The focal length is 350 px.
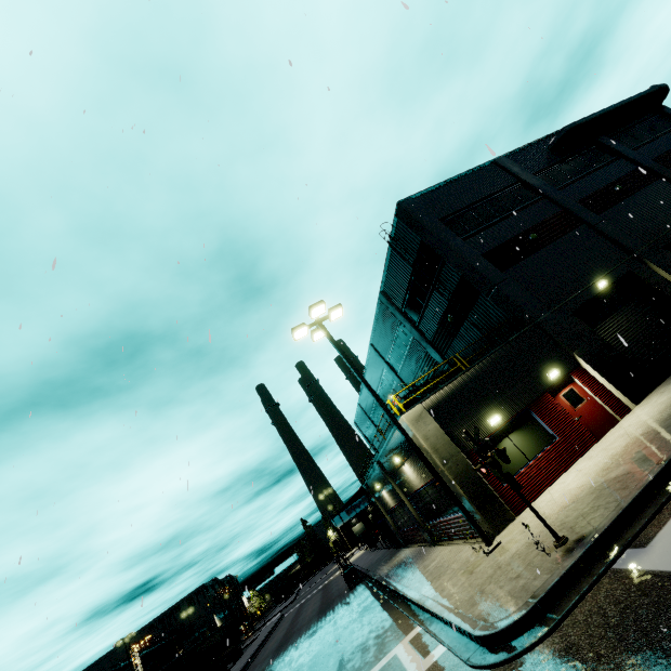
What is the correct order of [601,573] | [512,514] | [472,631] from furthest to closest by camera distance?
[512,514], [472,631], [601,573]

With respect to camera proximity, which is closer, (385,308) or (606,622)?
(606,622)

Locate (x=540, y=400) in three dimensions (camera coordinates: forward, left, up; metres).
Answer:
(13.94, -8.33, -2.65)

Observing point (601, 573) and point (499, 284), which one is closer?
point (601, 573)

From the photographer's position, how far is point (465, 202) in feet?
67.4

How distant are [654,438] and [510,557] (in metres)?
5.02

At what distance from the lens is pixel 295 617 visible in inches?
1420

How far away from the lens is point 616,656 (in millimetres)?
4308

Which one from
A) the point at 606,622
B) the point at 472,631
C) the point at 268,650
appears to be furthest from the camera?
the point at 268,650

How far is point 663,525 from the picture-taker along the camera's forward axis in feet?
19.8

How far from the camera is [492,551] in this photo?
10147mm

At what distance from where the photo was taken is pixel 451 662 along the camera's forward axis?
6873 millimetres

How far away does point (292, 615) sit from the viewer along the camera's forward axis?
40954mm

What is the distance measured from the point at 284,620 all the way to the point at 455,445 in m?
44.6

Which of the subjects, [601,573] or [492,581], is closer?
[601,573]

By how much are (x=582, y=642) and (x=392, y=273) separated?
21.6 metres

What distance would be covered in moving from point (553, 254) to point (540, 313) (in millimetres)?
4500

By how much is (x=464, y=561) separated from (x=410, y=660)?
3892 millimetres

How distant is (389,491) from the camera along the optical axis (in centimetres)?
2198

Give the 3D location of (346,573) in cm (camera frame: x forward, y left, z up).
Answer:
(2612, -92, -1805)

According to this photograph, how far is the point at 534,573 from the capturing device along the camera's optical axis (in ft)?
23.4

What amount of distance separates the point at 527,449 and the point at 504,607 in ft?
24.7

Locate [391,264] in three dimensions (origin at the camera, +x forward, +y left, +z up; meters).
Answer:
(24.22, -3.95, 4.94)
